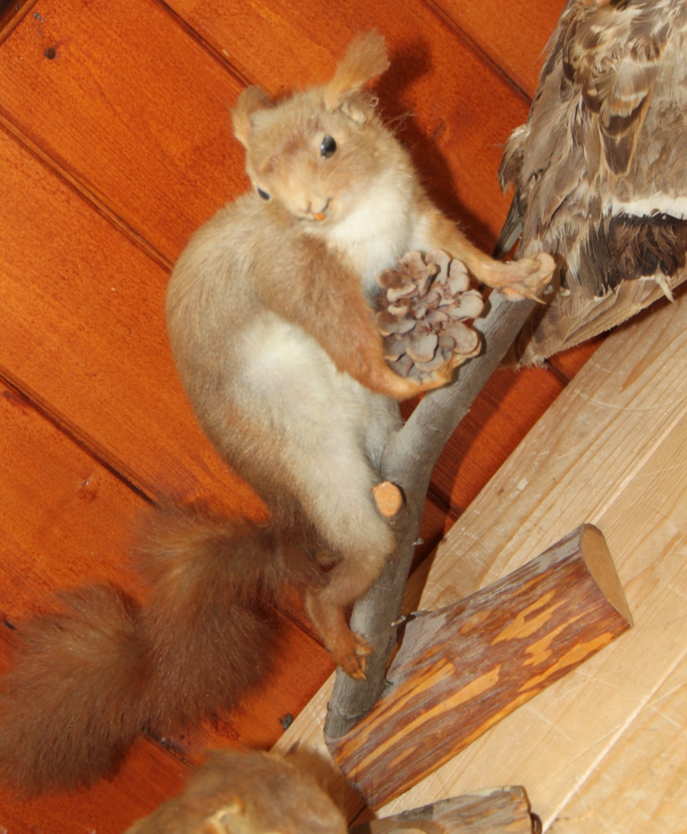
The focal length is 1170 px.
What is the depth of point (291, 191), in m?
0.484
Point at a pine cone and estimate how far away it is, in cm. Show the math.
Position in the image: (427, 314)
Edges: (424, 374), (430, 252)
Span in pixels = sqrt((430 - 424)^2 + (374 - 252)^2) = 122 px
True span: about 5.1 cm
Depth = focal length * true span / span in pixels = 1170 * 5.1 / 122 = 48.9 cm
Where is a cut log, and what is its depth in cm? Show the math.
Position in the image: (485, 663)
Edges: (348, 776), (608, 559)
Span in pixels = sqrt((608 - 348)^2 + (776 - 559)^2) = 339 px
True span: about 16.6 cm
Depth = focal length * true span / span in pixels = 1170 * 16.6 / 339 = 57.3 cm
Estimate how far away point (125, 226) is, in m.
0.647
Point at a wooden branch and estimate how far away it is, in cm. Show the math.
Position in the image: (414, 485)
Edges: (332, 736), (493, 292)
Span in pixels = sqrt((493 - 332)^2 + (736 - 292)^2) = 472 px
True span: about 21.7 cm
Depth = focal length * true span / span in pixels = 1170 * 21.7 / 472 = 53.8 cm
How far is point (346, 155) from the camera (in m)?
0.492
